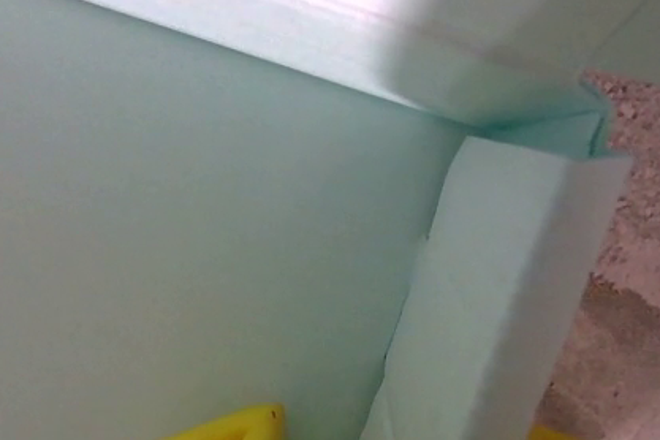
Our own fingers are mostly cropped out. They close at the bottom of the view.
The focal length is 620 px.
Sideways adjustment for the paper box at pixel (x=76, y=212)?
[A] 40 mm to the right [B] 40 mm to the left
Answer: B
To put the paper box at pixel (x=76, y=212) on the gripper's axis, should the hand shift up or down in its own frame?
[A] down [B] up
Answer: B
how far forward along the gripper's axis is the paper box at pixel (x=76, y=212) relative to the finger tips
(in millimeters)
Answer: 11 mm
